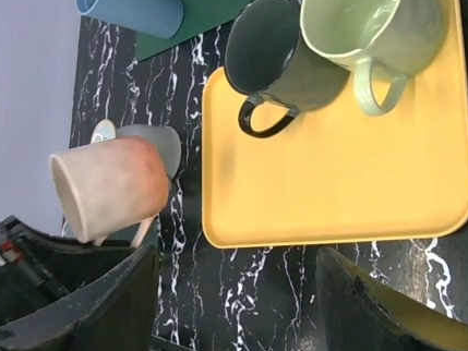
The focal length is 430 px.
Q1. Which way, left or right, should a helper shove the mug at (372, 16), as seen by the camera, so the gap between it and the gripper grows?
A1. right

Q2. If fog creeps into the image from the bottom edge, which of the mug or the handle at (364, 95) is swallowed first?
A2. the handle

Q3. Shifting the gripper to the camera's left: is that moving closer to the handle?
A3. no

